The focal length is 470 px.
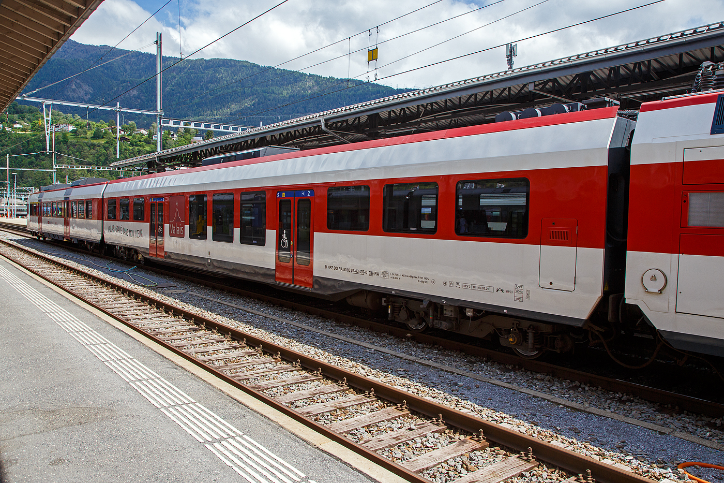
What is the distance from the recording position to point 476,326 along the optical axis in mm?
7066

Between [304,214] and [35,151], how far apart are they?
287ft

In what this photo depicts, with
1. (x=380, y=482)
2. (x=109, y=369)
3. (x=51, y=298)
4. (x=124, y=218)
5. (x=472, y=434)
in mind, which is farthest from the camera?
(x=124, y=218)

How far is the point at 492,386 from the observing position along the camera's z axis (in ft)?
19.2

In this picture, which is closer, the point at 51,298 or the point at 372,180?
the point at 372,180

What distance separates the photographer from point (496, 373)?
6320 millimetres

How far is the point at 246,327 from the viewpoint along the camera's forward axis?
8.72 meters

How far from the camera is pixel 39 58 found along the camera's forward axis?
9.56 metres

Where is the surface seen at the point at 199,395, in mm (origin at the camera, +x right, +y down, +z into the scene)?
(-1816, 1727, 5223)

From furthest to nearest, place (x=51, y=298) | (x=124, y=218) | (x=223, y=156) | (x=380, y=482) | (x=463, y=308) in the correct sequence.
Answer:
(x=124, y=218), (x=223, y=156), (x=51, y=298), (x=463, y=308), (x=380, y=482)

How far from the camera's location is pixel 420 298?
7336 millimetres

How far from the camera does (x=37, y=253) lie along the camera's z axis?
20.9 meters

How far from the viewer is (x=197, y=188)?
13.1 m

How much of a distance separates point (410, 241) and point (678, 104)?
3.84 metres

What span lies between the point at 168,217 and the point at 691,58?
14.3 meters

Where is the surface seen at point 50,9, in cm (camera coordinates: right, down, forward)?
(-494, -368, 741)

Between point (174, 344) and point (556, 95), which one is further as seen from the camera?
point (556, 95)

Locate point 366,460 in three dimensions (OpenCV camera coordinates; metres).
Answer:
(0.04, 1.84, 3.90)

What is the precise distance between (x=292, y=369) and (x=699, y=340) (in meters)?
4.69

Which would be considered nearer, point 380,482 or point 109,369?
point 380,482

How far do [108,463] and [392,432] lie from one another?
2.45m

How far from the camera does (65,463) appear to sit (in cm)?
377

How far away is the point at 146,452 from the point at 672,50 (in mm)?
10551
